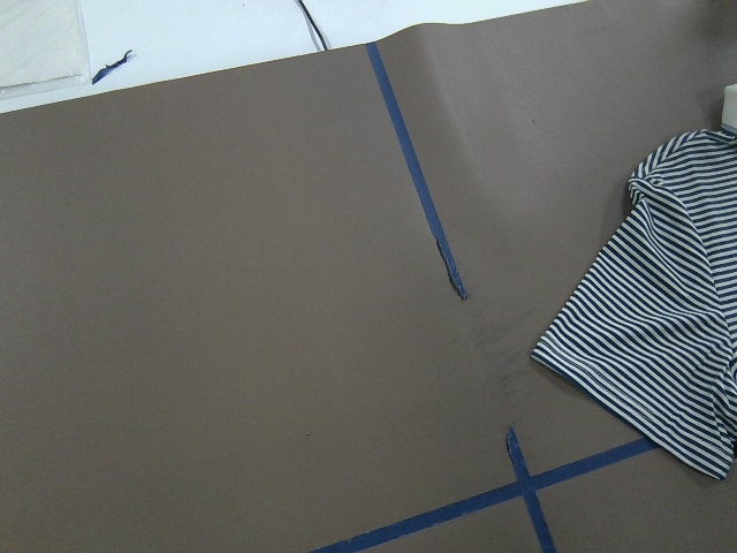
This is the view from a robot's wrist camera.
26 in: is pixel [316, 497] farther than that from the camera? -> No.
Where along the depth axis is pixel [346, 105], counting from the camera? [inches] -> Depth: 18.6 in.
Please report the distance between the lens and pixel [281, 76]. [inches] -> The camera is 18.7 in from pixel [281, 76].
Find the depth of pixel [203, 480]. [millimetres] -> I'd say 373 mm.
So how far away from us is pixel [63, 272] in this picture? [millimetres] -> The camera is 408 mm from pixel [63, 272].
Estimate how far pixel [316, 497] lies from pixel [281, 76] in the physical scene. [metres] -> That's roughly 0.349 m.
